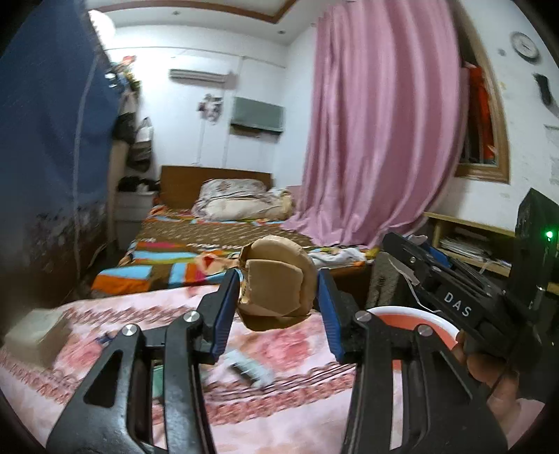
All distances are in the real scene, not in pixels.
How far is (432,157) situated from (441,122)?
0.230 m

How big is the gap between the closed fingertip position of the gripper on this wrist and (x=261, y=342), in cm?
19.3

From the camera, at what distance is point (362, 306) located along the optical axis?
98.8 cm

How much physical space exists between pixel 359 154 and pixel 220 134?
182.1 cm

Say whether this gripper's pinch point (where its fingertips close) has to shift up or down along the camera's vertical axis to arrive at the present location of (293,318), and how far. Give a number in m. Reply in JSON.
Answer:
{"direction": "down", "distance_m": 0.021}

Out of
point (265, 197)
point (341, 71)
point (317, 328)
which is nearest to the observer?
point (317, 328)

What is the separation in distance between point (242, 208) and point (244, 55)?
224.6 cm

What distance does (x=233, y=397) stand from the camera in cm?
16.6

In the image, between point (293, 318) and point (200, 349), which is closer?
point (200, 349)

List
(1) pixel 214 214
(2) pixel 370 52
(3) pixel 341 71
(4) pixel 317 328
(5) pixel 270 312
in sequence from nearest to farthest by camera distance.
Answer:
(5) pixel 270 312 → (4) pixel 317 328 → (2) pixel 370 52 → (3) pixel 341 71 → (1) pixel 214 214

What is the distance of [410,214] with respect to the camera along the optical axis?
966mm

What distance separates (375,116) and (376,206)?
0.618m

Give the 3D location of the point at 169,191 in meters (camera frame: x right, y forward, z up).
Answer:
(-1.210, 2.229, 0.355)

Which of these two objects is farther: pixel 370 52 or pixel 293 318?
pixel 370 52

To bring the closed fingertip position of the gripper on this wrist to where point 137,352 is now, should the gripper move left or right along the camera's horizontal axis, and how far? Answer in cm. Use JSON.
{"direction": "left", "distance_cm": 4.9}

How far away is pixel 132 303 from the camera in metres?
0.294

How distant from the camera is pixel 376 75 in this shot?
112.0 cm

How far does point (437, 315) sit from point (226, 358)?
19.52 inches

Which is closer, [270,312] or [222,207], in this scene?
[270,312]

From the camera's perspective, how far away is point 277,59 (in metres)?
2.558

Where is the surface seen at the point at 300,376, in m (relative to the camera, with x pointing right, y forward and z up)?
(0.029, 0.206, -0.183)

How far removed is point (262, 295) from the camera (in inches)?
4.31

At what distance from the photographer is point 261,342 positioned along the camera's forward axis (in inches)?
10.58

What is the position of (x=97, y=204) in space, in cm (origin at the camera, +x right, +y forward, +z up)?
(-130.6, 117.2, 13.5)

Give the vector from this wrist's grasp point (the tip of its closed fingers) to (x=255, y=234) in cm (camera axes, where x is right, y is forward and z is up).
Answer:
(-14.7, 141.6, -4.8)

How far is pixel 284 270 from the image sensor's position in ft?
0.373

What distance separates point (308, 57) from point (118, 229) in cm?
292.9
